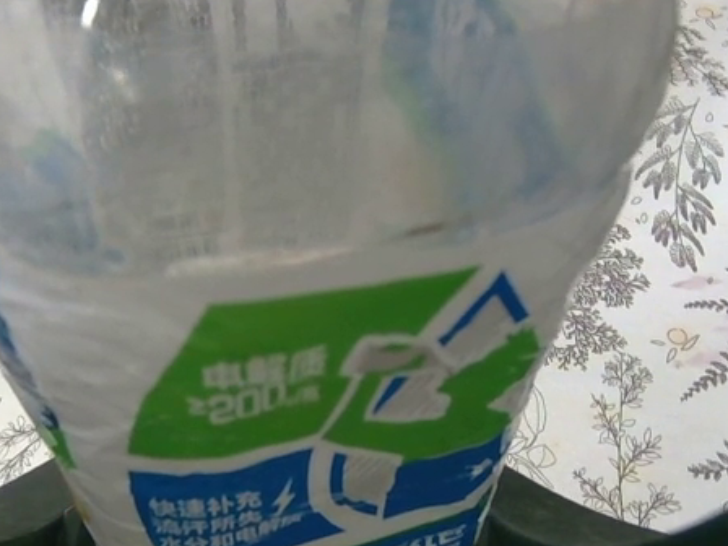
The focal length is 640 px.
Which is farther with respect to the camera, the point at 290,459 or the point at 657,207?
the point at 657,207

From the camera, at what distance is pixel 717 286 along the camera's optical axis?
282 millimetres

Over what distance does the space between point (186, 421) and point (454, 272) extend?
24mm

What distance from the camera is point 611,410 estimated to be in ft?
0.817

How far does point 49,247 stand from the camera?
0.044 meters

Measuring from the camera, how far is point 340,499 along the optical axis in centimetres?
6.0

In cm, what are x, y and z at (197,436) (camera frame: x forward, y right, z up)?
(5.0, -1.3, -1.3)

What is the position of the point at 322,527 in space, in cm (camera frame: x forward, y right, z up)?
(6.2, -0.4, -2.5)

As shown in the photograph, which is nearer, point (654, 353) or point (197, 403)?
point (197, 403)

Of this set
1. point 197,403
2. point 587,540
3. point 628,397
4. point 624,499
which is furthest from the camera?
point 628,397

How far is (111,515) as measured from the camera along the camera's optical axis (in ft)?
0.190

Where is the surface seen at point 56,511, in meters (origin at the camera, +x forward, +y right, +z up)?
(0.069, -0.036, -0.028)

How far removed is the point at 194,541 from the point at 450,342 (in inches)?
1.24

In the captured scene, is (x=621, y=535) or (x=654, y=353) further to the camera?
(x=654, y=353)

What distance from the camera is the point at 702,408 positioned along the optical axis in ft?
0.818

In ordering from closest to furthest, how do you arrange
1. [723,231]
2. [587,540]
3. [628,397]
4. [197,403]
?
[197,403]
[587,540]
[628,397]
[723,231]

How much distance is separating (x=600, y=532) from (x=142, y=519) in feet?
0.164

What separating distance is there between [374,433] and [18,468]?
0.762 feet

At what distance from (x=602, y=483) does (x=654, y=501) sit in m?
0.018

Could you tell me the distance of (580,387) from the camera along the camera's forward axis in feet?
0.835

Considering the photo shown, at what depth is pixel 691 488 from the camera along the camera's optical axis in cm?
23.2

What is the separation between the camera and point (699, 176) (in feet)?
1.043
